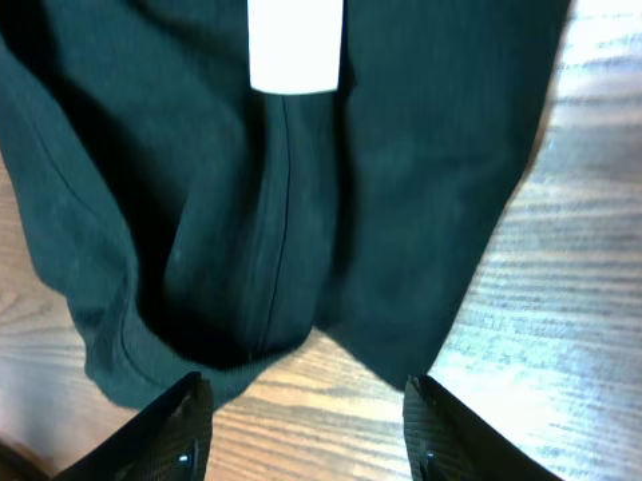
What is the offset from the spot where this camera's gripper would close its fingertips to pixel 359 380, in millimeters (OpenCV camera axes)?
(20, 28, 99)

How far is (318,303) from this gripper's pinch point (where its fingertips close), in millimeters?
72

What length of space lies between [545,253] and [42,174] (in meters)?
0.174

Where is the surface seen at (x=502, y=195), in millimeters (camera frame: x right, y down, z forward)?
(58, -14, 141)

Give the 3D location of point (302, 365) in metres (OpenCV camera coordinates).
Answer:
(-0.009, 0.060, 0.209)

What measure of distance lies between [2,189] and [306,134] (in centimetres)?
29.4

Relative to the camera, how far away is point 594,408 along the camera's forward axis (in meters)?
0.147

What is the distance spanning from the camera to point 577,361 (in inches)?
5.74

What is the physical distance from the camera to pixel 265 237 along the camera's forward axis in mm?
146

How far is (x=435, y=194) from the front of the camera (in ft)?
0.466

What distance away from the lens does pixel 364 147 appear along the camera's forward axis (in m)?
0.145

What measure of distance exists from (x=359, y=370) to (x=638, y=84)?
0.142 metres

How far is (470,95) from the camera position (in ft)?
0.420

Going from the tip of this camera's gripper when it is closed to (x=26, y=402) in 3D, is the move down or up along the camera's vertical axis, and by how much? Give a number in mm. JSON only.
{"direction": "down", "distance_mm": 123}

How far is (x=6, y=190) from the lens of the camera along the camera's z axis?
12.32 inches

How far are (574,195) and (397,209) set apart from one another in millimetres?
53

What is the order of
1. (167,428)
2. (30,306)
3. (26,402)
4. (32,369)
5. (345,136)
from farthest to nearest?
(26,402) > (32,369) > (30,306) > (345,136) > (167,428)

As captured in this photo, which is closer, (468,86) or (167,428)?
(167,428)

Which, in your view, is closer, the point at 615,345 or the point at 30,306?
the point at 615,345

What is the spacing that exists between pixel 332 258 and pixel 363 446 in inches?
4.07

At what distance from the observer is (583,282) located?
0.454 feet

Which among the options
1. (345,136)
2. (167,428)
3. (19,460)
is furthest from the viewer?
(19,460)

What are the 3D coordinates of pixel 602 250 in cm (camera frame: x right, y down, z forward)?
(8.5, 0.3, 13.3)

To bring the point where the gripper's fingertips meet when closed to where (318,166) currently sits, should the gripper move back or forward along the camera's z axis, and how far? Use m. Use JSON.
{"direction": "forward", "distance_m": 0.047}

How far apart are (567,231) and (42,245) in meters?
0.186

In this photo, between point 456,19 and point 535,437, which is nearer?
point 456,19

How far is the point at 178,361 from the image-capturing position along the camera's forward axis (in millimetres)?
128
